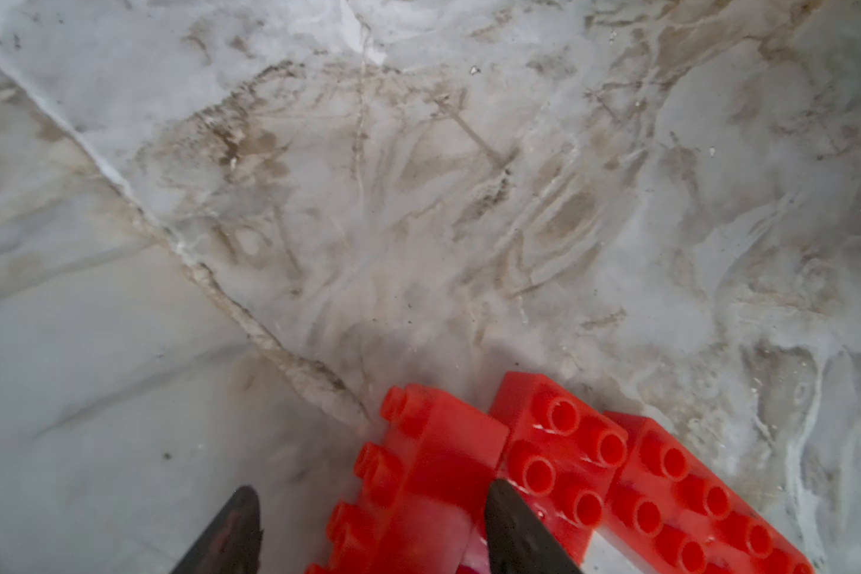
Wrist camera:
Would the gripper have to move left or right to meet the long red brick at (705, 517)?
The side of the gripper that the long red brick at (705, 517) is on is the right.
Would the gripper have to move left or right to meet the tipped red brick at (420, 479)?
The side of the gripper that the tipped red brick at (420, 479) is on is the right.
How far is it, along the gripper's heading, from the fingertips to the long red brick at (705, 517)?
Moving straight along its axis, the tool tip reaches the level of the long red brick at (705, 517) after 1.1 cm.
